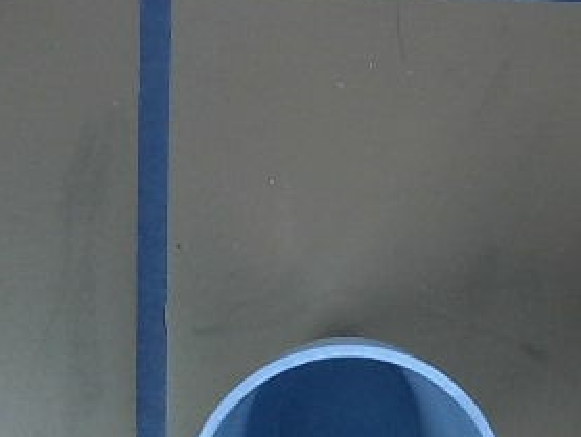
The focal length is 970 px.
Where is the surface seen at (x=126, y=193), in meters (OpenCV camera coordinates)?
(-0.053, -0.008, 0.331)

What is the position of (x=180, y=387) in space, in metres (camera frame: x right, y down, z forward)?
(-0.037, 0.057, 0.330)

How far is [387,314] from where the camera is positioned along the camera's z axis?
1.070 ft

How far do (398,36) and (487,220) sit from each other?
6.7 centimetres

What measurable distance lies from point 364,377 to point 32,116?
0.451ft

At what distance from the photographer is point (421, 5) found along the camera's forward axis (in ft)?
1.072

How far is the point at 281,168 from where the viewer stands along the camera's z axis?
32.9 centimetres

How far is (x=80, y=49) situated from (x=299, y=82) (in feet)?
0.233

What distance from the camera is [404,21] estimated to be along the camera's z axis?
0.327m

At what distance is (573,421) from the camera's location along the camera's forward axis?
321 millimetres

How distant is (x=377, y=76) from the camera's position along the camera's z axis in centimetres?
32.7

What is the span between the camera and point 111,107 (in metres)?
0.332

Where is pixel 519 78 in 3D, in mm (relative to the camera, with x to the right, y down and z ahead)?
(76, -47, 324)

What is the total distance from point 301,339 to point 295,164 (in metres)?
0.059

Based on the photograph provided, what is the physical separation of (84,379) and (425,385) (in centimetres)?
11.3

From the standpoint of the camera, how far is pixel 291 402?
0.326 m

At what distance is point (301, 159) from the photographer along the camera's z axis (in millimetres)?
328

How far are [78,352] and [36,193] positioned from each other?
5.4cm
